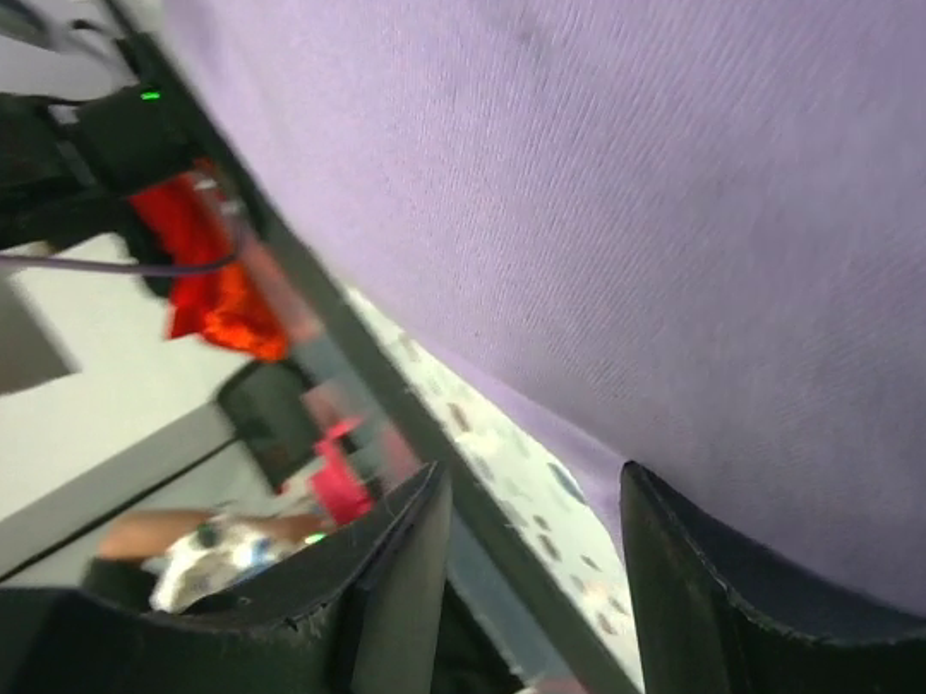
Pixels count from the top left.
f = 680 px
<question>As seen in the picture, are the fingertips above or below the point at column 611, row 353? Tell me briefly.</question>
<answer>The fingertips appear below the point at column 611, row 353 in the picture.</answer>
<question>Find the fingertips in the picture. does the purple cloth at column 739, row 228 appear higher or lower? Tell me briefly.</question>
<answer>In the picture, the purple cloth at column 739, row 228 appears higher than the fingertips.</answer>
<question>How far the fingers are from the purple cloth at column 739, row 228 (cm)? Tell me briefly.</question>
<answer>It's 8.0 centimeters.</answer>
